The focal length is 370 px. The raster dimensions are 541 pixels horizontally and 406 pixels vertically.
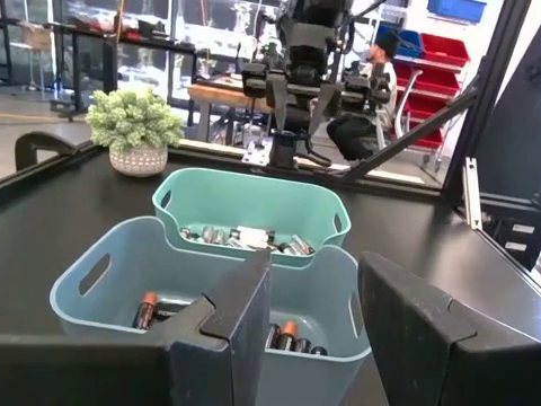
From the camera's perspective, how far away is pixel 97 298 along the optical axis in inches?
12.29

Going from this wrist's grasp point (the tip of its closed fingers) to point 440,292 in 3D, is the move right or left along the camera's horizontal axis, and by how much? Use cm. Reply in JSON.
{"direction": "right", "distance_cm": 2.3}

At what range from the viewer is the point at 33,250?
17.90 inches

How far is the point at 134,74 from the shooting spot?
332.7 cm

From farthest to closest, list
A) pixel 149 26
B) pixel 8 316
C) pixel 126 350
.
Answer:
pixel 149 26 > pixel 8 316 > pixel 126 350

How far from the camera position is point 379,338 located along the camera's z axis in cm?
8.7

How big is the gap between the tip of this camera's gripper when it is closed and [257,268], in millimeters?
25

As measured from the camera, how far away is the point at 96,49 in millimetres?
3510

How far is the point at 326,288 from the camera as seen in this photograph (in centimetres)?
37.1

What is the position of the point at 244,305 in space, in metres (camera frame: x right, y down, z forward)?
(-0.005, 0.020, 0.071)

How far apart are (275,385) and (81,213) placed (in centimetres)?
43.5

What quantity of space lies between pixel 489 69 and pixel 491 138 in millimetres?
217

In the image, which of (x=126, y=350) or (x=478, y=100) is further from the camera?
(x=478, y=100)

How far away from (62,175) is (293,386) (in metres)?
0.598

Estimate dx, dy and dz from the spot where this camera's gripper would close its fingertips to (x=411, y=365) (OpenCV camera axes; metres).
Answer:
(0.014, 0.012, -0.038)

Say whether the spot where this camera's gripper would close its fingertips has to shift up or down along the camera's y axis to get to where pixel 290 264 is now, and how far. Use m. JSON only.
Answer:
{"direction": "down", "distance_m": 0.043}

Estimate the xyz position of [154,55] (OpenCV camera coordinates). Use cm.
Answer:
(-101.3, -129.6, 325.0)

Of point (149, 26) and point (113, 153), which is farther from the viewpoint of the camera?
point (149, 26)

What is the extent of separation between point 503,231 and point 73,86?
12.756ft

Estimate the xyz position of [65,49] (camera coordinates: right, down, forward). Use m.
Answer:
(-2.008, -1.514, 3.645)

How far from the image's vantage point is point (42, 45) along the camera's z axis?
3.735m

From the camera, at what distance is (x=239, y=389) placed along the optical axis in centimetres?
6.3

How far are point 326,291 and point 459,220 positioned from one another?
1.758ft

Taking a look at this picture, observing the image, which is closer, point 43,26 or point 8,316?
point 8,316

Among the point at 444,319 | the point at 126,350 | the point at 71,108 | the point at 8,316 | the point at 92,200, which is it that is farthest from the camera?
the point at 71,108

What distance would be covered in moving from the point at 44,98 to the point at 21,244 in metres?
4.229

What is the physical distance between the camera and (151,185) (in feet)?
2.247
